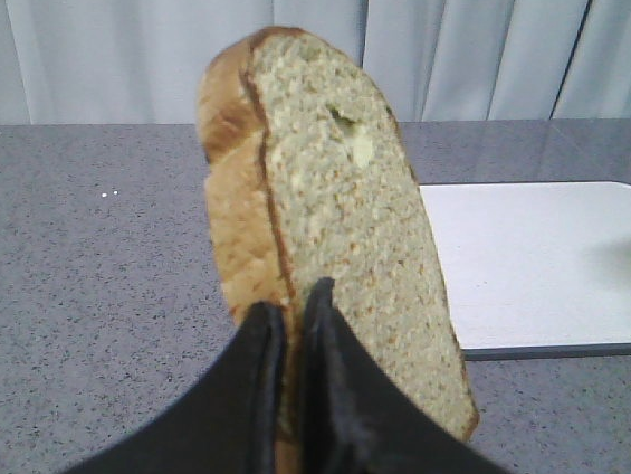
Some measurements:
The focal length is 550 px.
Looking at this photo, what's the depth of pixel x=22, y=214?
about 53.9 cm
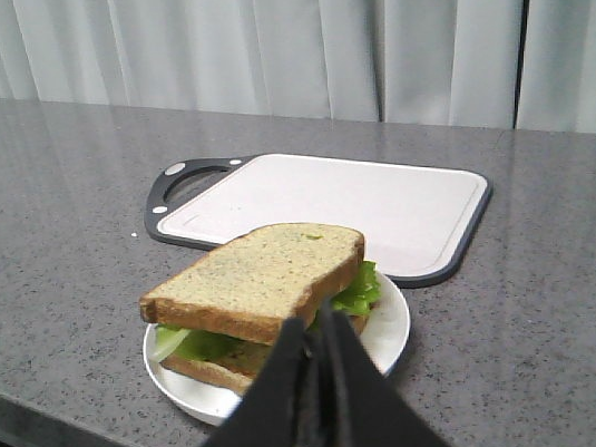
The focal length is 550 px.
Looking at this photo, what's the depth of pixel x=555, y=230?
about 50.2 cm
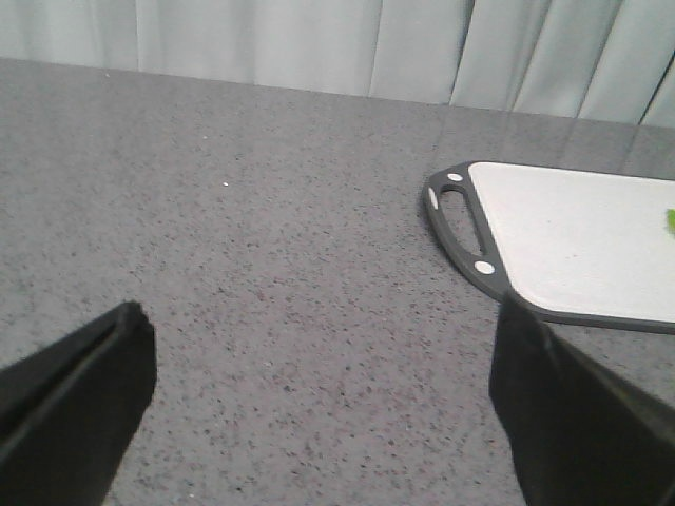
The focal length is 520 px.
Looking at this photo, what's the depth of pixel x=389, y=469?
about 27.4 cm
